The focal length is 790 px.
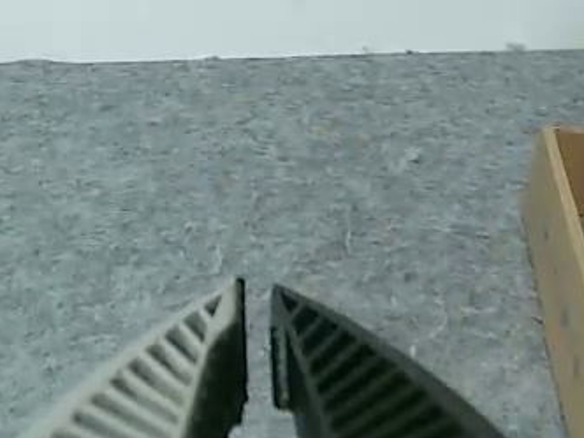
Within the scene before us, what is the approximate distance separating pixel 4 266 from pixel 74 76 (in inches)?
5.30

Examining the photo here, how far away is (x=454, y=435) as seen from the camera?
9.4cm

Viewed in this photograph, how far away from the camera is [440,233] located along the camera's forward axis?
1.080 feet

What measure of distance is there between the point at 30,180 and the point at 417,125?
0.180 m

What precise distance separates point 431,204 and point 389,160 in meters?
0.034

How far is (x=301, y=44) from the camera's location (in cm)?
46.0

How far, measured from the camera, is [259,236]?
32.6cm

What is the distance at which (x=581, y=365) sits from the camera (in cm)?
25.9

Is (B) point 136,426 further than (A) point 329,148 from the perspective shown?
No

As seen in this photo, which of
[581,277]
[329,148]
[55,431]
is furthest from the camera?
[329,148]

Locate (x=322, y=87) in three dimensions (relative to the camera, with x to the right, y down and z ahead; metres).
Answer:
(0.016, -0.068, 0.408)

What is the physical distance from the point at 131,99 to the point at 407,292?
0.588 feet

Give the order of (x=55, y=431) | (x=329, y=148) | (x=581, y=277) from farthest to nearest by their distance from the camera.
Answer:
(x=329, y=148) → (x=581, y=277) → (x=55, y=431)

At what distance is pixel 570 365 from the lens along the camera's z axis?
26.7 cm

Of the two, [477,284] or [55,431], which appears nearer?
[55,431]

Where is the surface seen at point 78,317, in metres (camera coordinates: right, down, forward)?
(-0.078, 0.036, 0.298)

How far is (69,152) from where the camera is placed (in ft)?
1.204

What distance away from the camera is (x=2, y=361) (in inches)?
11.25

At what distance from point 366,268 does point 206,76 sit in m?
0.156

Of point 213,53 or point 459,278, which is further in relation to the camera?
point 213,53

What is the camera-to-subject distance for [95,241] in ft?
1.068

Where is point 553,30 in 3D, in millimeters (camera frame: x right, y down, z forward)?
(158, -113, 467)

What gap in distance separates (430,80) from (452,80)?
0.013 m
